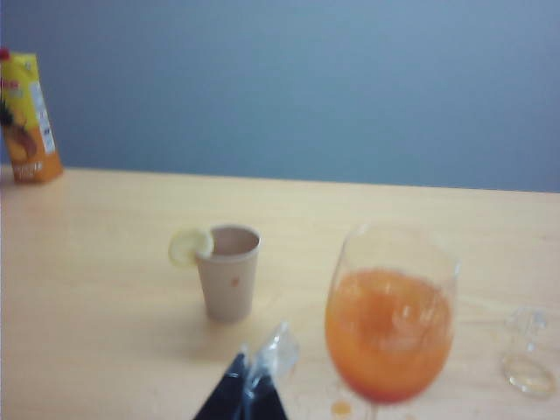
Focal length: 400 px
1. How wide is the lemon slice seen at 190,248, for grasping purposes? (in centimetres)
Somewhere near 4.6 cm.
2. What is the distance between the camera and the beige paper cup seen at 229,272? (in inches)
Depth: 16.4 in.
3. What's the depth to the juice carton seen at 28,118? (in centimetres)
Around 73.6 cm.
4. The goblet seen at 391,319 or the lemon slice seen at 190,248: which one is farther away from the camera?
The farther one is the lemon slice.
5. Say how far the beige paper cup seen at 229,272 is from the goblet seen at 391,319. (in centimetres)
It comes to 22.3 cm.
